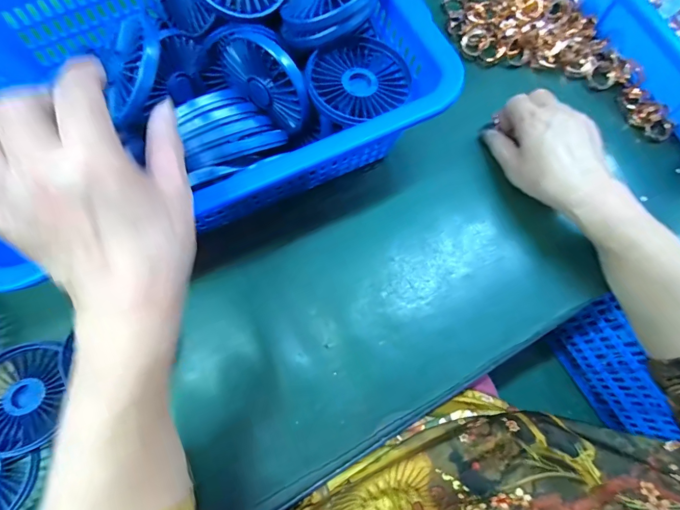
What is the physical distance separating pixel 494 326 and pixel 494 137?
0.179 meters

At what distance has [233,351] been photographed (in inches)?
13.89

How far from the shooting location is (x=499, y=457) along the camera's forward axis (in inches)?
9.85

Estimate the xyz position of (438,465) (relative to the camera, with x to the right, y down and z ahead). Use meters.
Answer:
(0.067, 0.143, 0.264)

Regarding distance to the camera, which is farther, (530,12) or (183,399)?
(530,12)

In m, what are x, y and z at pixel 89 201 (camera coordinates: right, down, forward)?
(-0.113, -0.024, 0.175)

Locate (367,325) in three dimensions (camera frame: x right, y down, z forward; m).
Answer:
(0.024, 0.064, 0.355)

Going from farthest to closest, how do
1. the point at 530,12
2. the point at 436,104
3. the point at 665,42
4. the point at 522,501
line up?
the point at 530,12
the point at 665,42
the point at 436,104
the point at 522,501

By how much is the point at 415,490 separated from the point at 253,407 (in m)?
0.151

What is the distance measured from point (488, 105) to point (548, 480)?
36.3 centimetres

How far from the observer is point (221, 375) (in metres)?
0.344

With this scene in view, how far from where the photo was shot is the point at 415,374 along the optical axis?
0.342 metres

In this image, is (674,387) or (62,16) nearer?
(674,387)

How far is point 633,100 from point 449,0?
0.224 meters

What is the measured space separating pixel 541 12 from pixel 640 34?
0.097m

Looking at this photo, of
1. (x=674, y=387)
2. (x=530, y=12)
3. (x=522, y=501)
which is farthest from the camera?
(x=530, y=12)

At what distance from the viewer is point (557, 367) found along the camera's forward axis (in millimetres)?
1006

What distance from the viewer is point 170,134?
8.68 inches

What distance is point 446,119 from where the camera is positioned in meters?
0.433

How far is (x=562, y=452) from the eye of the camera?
9.50 inches

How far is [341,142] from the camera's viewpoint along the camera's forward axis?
1.067 ft

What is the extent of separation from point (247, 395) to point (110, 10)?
1.276 feet

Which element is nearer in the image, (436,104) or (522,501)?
(522,501)
